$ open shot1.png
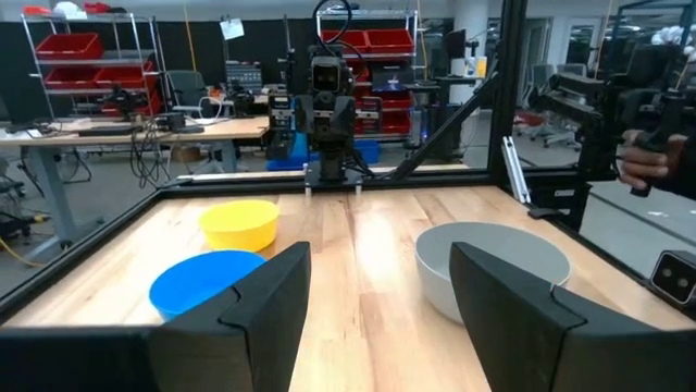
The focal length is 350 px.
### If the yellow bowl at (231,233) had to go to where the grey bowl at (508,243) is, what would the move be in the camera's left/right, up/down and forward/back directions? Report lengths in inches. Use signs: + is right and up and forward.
+14.3, -0.2, -2.7

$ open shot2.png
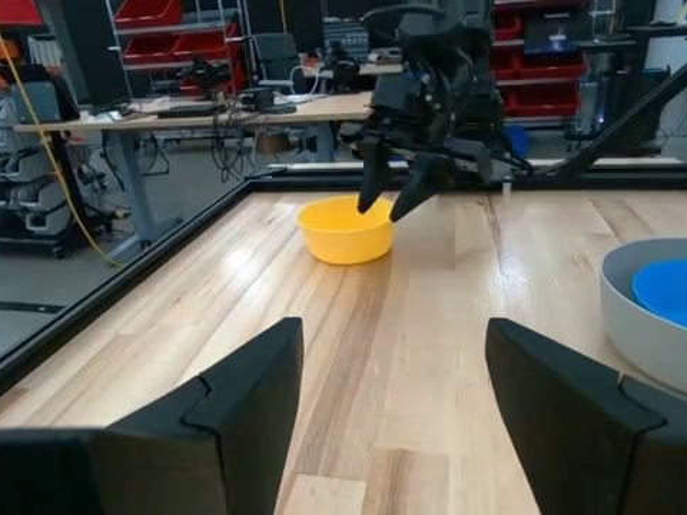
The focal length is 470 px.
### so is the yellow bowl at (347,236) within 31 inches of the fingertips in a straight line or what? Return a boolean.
True

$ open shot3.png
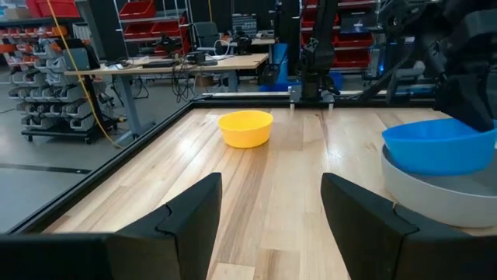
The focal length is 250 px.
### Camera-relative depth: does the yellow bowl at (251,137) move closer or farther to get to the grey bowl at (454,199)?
closer

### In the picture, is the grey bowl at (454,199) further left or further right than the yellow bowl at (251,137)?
right

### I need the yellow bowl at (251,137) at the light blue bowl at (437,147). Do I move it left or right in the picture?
right

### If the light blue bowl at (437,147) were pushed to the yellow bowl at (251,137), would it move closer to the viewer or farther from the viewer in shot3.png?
farther

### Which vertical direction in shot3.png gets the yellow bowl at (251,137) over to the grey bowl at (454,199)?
down

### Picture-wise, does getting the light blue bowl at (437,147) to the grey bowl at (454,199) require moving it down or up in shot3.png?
down

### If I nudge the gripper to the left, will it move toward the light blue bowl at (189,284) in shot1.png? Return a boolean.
True

